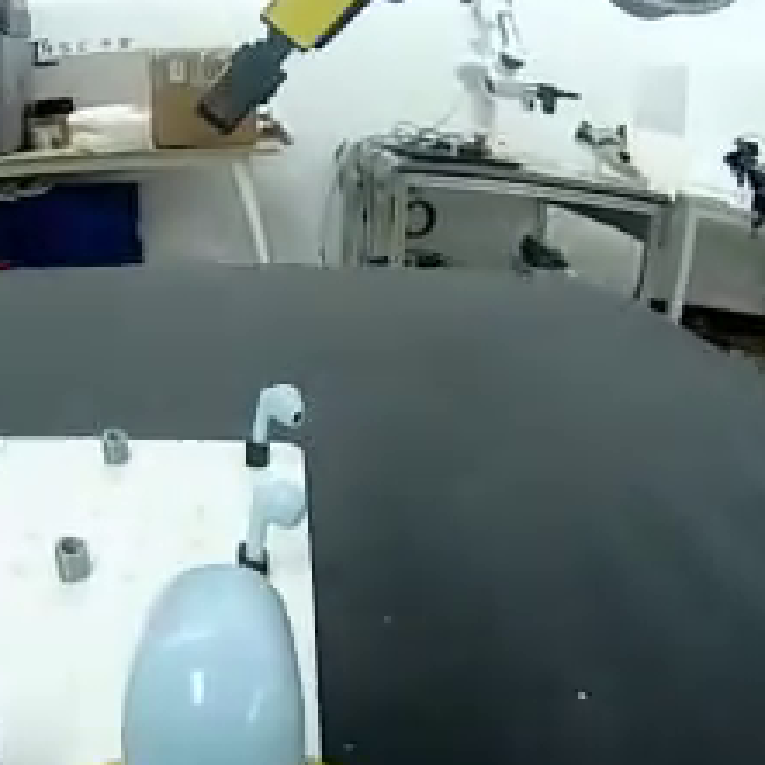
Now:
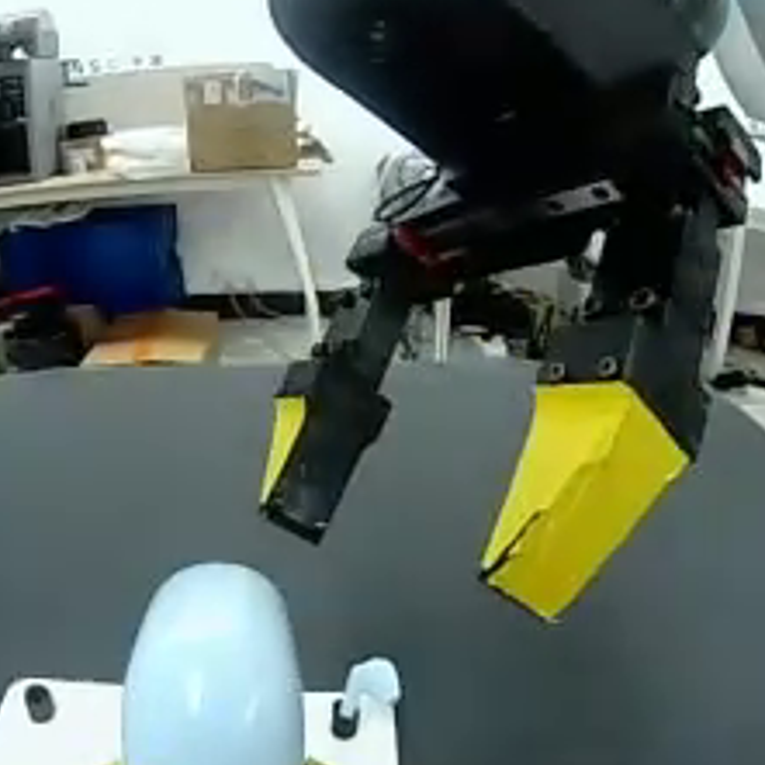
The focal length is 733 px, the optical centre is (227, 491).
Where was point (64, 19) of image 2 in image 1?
[36, 0]
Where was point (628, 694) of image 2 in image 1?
[526, 470]
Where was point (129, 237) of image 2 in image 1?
[92, 214]
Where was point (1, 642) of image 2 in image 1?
out of view
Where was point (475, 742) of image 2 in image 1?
[379, 491]
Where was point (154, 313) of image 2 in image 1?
hidden
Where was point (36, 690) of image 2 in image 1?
out of view
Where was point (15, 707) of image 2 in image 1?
out of view
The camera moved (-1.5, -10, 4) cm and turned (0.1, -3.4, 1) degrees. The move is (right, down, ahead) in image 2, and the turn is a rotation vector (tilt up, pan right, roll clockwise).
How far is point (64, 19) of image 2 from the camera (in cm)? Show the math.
Match in image 1: (36, 0)
Lens distortion: too large to triangulate
Depth by eye ≈ 250.3 cm
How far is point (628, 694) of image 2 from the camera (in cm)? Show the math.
Match in image 1: (526, 470)
Lens distortion: too large to triangulate
Depth by eye ≈ 27.6 cm
